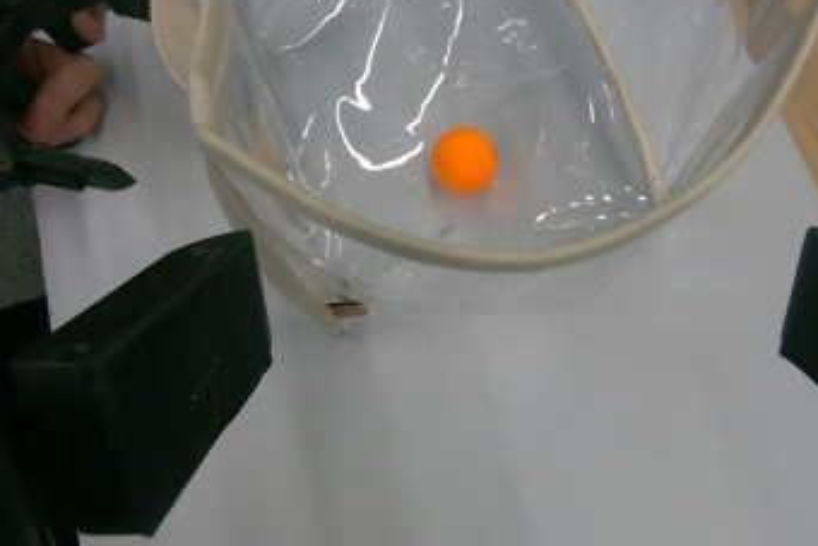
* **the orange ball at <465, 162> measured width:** 3.9 centimetres.
